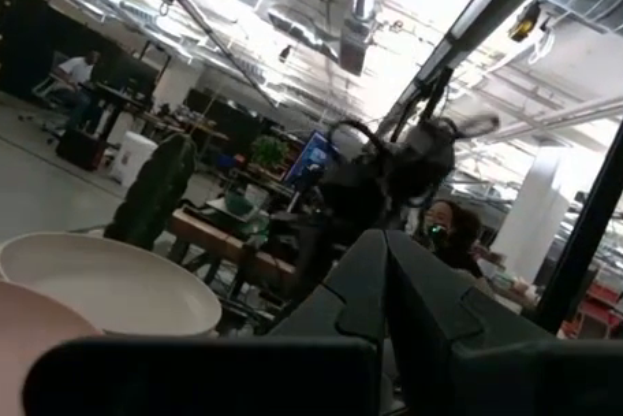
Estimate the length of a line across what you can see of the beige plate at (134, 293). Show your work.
Actual span ≈ 19.6 cm
Edges: (10, 242), (213, 327)
Span in the image = sqrt((213 - 10)^2 + (327 - 242)^2) = 220 px
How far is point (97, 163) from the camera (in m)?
5.101
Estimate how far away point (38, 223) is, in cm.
319.5
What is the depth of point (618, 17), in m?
2.199
